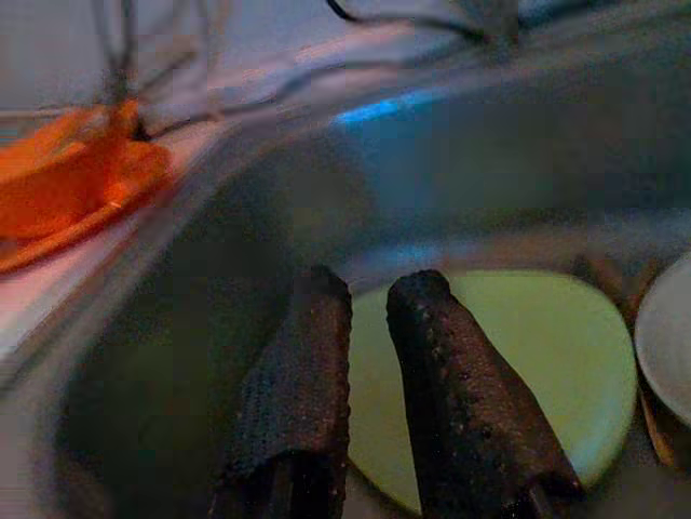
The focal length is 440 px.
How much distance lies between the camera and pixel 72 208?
1.051ft

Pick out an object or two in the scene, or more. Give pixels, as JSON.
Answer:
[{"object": "light green plate", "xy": [517, 356]}]

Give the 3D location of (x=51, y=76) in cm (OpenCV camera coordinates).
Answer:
(-32.5, -19.9, 47.4)

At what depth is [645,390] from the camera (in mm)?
280

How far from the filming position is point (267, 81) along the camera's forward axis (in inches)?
17.46

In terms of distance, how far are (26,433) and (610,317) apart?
1.142 ft

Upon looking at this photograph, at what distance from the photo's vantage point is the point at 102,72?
45.9 cm

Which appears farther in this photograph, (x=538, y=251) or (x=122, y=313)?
(x=538, y=251)

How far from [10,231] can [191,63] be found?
24.0 cm

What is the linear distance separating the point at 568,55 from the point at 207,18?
32.4 cm

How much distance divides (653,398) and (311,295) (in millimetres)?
294

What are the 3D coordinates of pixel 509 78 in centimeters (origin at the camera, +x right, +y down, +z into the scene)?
(12.6, -13.5, 32.5)

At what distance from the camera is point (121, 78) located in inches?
17.81

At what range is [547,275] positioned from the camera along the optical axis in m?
0.359

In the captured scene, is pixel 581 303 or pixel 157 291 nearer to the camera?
pixel 157 291

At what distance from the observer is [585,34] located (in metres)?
0.333

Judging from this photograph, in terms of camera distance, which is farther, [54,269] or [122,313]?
[54,269]

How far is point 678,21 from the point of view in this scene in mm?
295
